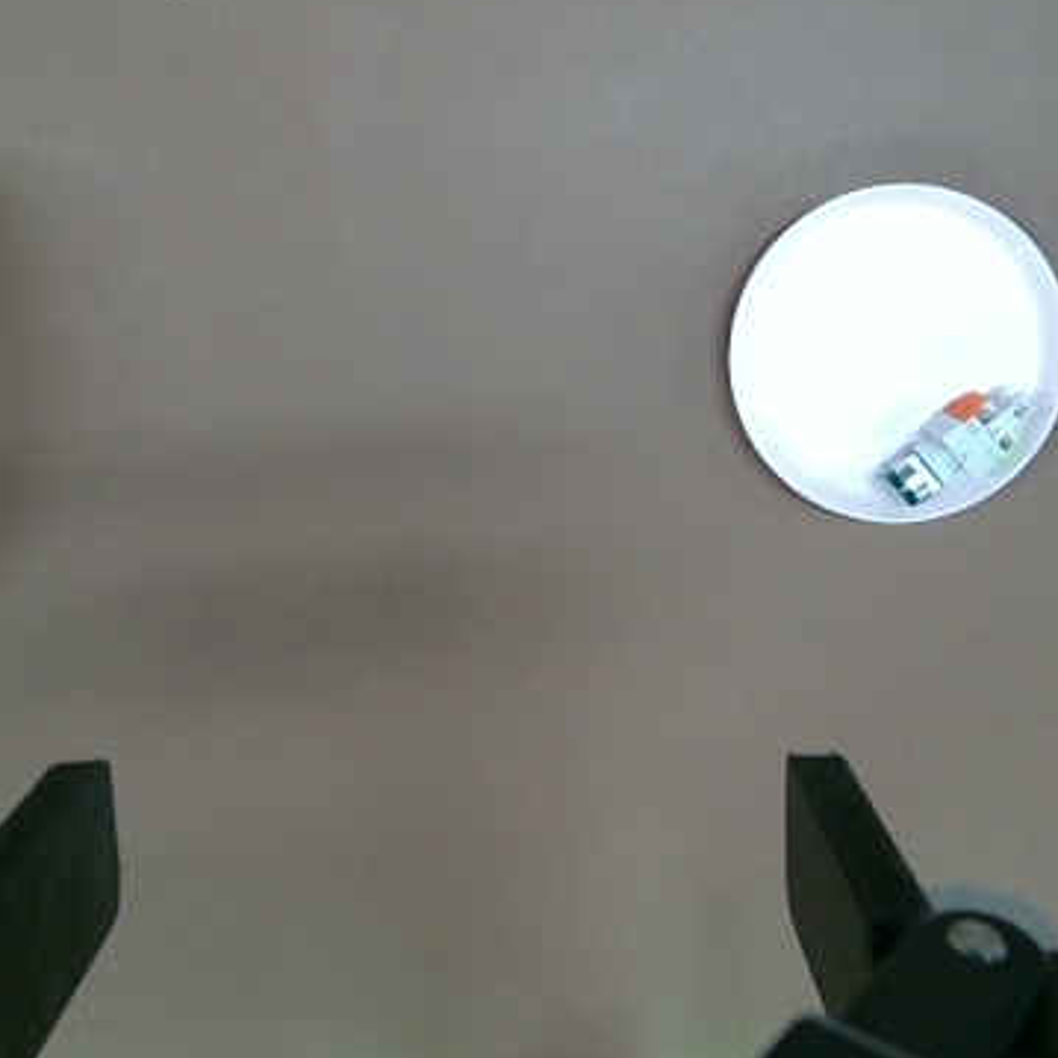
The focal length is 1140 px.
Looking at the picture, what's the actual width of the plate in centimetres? 18.7 cm
